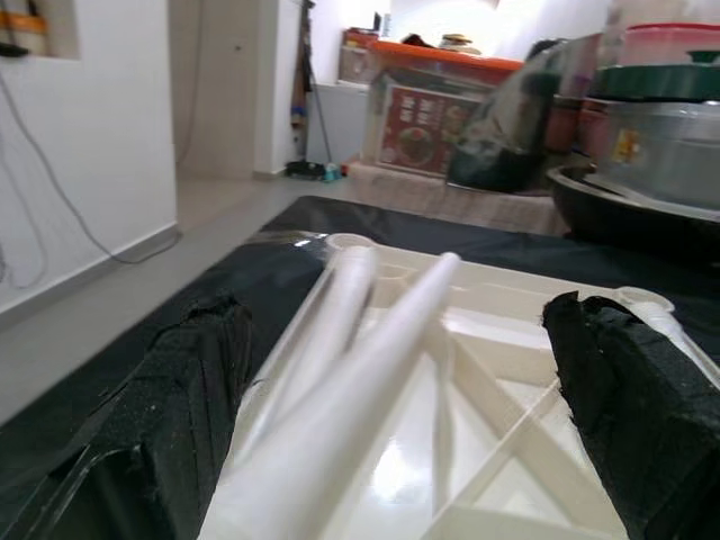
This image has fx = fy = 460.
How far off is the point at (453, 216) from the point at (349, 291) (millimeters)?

The estimated distance from the point at (453, 216) to the point at (349, 291) is 742 mm.

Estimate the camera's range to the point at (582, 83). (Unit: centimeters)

The point at (582, 83) is at a depth of 102.8 cm.

